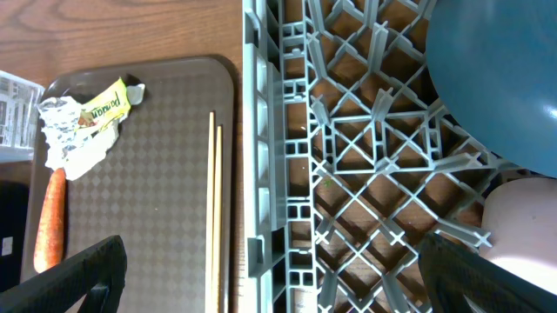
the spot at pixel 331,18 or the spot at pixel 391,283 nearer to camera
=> spot at pixel 391,283
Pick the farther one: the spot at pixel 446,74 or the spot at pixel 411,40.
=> spot at pixel 411,40
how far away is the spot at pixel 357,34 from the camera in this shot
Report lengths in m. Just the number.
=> 0.301
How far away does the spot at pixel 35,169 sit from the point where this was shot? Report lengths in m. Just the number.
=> 0.401
